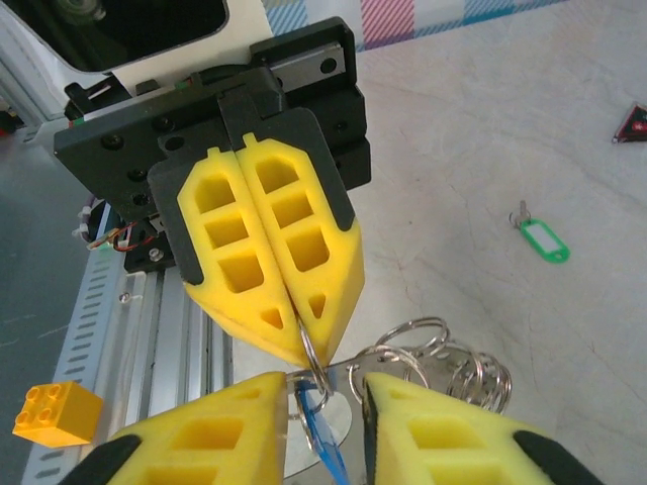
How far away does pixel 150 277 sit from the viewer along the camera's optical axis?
1.264 feet

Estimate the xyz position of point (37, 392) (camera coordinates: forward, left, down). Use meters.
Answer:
(0.270, 0.193, 0.102)

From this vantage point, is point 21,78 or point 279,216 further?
point 21,78

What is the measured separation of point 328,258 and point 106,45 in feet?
0.265

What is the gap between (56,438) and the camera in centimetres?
27.1

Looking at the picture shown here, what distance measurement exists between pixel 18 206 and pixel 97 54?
0.513 meters

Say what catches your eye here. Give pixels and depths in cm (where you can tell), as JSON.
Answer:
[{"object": "ring", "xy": [317, 369]}, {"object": "blue-headed key", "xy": [325, 439]}, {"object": "yellow toy brick", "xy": [56, 414], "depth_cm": 26.1}, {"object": "mint-green key", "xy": [542, 240], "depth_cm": 33.2}]

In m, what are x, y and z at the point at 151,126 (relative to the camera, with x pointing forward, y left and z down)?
(0.124, 0.053, -0.037)

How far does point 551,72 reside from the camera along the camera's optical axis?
1.630 ft

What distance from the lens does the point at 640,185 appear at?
356 millimetres

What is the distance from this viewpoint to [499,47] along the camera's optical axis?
22.02 inches

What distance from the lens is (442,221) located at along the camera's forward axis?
0.368 m

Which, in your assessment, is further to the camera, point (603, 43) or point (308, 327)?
point (603, 43)

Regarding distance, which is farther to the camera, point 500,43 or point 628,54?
point 500,43

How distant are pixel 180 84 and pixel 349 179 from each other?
7.6cm

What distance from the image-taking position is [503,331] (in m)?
0.290

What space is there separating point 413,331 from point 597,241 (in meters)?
0.173

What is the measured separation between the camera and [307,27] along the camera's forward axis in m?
0.138
